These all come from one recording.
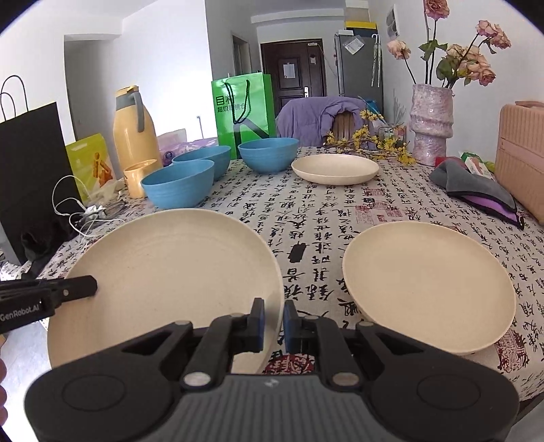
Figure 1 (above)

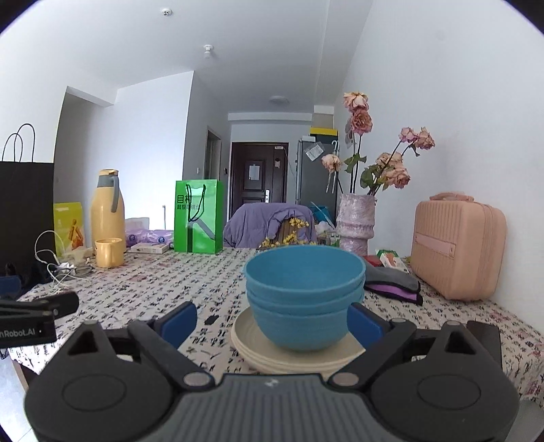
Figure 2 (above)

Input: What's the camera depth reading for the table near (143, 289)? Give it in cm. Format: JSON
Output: {"value_cm": 50.0}
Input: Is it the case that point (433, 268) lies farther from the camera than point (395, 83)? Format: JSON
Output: {"value": false}
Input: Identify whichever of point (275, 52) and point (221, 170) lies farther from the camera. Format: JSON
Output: {"value": "point (221, 170)"}
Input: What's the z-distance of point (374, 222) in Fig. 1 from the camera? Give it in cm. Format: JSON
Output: {"value_cm": 34.6}
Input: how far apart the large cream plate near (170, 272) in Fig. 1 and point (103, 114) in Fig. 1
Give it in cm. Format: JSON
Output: {"value_cm": 412.6}
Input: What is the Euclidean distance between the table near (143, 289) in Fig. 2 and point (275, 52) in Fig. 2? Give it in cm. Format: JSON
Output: {"value_cm": 291.7}
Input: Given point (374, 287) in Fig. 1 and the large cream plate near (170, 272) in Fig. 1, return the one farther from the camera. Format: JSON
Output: {"value": "point (374, 287) in Fig. 1"}
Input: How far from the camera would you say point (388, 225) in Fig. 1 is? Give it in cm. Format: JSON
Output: {"value_cm": 28.4}
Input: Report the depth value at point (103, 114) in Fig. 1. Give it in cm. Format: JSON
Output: {"value_cm": 279.9}
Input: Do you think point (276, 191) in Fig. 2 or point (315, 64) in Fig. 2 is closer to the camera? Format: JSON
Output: {"value": "point (315, 64) in Fig. 2"}
